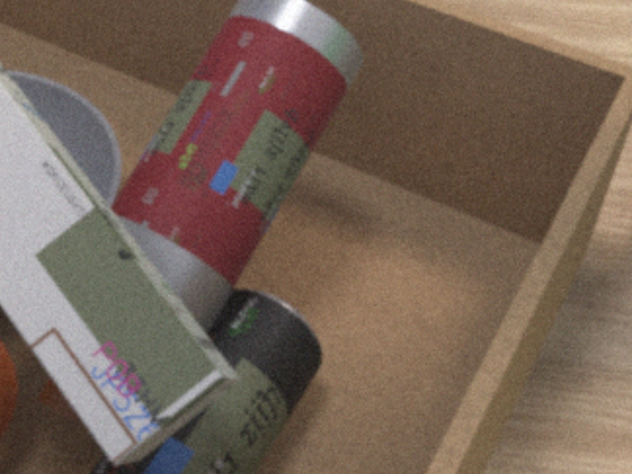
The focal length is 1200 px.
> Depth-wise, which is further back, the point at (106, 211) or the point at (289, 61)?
the point at (289, 61)
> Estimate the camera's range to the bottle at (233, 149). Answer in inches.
18.4 inches
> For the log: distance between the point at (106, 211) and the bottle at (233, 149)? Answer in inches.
2.8 inches
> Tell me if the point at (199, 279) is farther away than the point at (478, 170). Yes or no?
no
